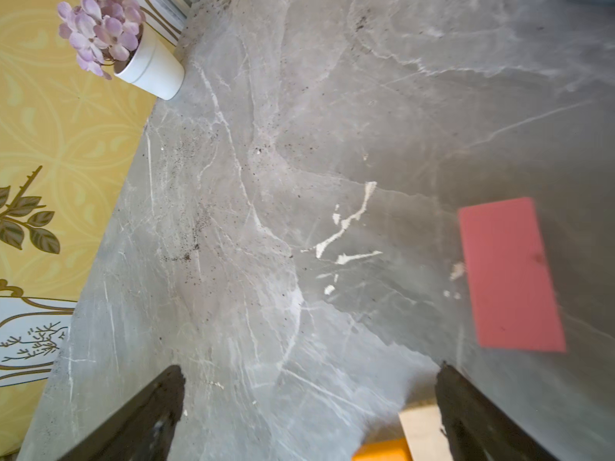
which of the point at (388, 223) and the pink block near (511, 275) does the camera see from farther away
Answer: point at (388, 223)
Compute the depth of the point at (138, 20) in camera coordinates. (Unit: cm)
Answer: 28.3
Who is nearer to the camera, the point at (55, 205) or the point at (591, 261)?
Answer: point at (591, 261)
